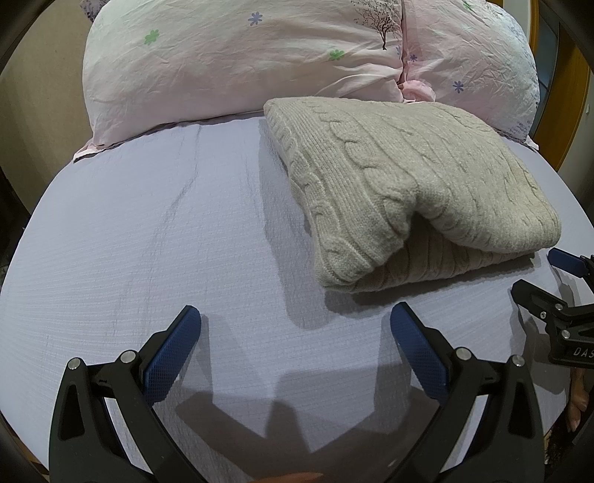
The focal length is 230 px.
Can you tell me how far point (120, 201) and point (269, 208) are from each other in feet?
0.486

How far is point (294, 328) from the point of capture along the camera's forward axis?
106 millimetres

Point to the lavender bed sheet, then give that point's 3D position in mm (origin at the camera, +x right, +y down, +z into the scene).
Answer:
(149, 242), at (-105, -1, 138)

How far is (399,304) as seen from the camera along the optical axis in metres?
0.100

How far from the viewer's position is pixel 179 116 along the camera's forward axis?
23.4 cm

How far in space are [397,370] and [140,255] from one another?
170mm

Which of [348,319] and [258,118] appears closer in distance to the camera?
[348,319]

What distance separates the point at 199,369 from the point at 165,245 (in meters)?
0.085

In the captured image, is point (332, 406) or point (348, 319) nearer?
point (332, 406)

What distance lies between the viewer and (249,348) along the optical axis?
0.100 metres

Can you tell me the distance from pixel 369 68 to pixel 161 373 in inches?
14.14

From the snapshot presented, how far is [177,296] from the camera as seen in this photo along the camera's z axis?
0.115 meters

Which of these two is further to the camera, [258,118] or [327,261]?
[258,118]

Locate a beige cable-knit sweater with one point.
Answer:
(405, 186)

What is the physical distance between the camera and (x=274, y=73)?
0.708ft

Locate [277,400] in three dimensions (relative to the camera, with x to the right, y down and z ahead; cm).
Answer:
(-0.9, 7.0, 8.5)

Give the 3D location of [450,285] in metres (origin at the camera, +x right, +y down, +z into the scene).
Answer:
(0.096, 0.026, 0.117)

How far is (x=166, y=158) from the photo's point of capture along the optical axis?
20.2 centimetres

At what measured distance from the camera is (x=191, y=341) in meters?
0.092
